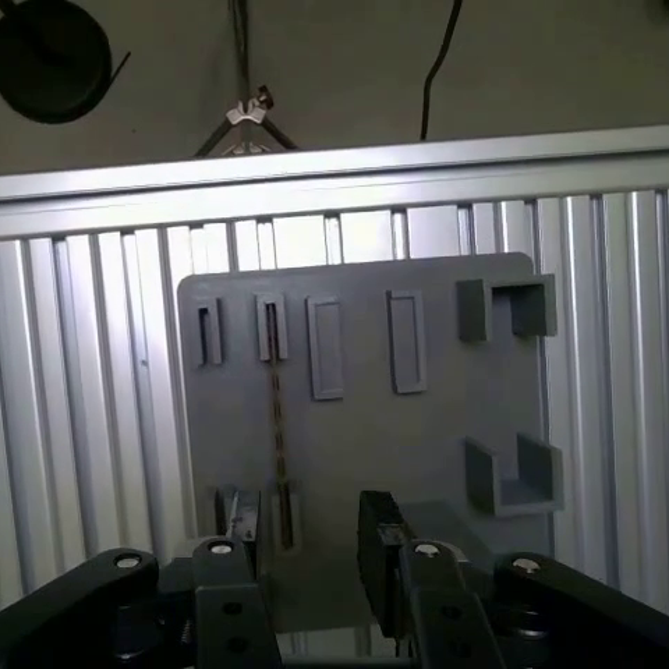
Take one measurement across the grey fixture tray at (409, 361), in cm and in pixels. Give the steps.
Actual span ≈ 20.9 cm
Edges: (191, 457), (543, 430)
Apparent span = √((543 − 191)² + (457 − 430)²) = 353 px
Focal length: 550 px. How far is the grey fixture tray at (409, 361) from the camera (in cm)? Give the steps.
Depth = focal length × actual span / apparent span = 550 × 20.9 / 353 = 32.6 cm
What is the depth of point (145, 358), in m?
0.324
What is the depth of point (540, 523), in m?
0.329
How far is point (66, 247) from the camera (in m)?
0.320
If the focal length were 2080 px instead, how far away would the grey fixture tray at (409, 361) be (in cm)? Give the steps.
Depth = focal length × actual span / apparent span = 2080 × 20.9 / 353 = 123.2 cm
